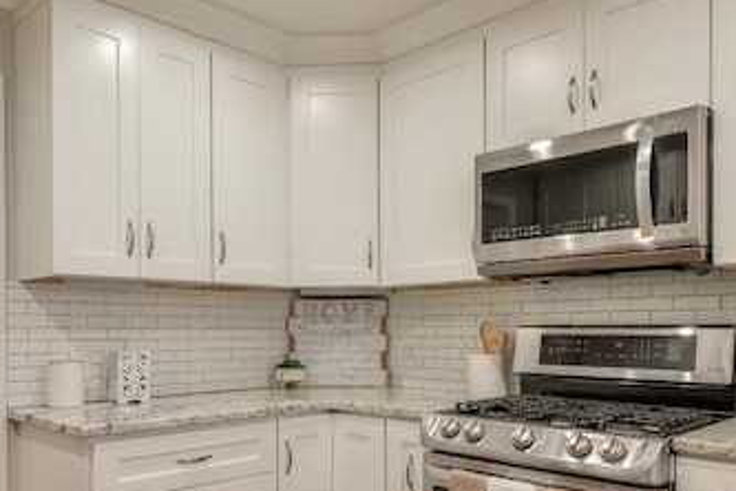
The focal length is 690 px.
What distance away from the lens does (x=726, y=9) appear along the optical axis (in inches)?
85.0

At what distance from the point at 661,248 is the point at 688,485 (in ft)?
2.36

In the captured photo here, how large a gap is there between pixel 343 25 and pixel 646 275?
1.62 meters

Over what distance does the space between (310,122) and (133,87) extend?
0.81 metres

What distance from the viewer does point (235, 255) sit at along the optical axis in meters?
2.90

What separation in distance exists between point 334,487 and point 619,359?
119 cm

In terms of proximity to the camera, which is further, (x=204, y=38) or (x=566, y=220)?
(x=204, y=38)

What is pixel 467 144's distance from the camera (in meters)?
2.79

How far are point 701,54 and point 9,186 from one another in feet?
7.88

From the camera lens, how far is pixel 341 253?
10.1 ft

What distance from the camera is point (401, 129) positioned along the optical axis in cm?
303

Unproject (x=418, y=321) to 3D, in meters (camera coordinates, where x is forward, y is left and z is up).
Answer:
(3.23, -0.24, -0.37)

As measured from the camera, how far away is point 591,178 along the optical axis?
2.35 metres

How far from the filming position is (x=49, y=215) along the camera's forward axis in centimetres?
237

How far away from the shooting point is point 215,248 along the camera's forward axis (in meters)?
2.83

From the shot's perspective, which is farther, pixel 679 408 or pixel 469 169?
pixel 469 169

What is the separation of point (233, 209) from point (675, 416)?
1.85m

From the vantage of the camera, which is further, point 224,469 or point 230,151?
point 230,151

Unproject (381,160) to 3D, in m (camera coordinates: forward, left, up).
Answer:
(3.09, -0.06, 0.36)

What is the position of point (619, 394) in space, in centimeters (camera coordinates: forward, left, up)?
(242, -90, -54)

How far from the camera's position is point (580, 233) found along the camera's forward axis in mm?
2336
